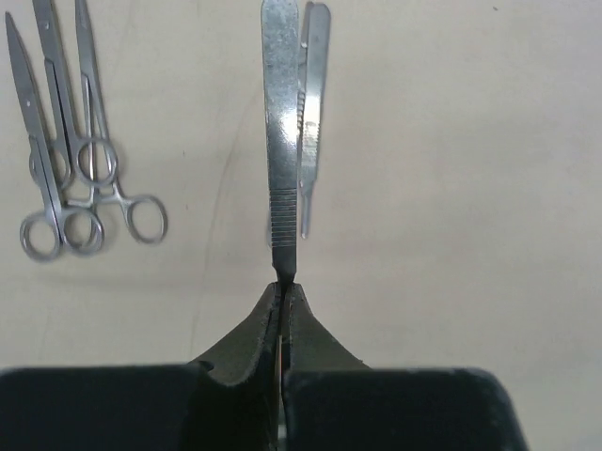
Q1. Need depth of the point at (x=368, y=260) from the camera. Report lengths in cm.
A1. 21.5 cm

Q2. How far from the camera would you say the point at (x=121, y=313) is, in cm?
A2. 22.4 cm

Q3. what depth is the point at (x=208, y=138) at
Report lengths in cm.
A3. 20.5 cm

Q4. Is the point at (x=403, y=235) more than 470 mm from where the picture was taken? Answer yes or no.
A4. No

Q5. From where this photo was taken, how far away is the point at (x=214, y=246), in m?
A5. 0.216 m

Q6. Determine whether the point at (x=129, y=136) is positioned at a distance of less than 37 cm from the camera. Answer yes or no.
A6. Yes

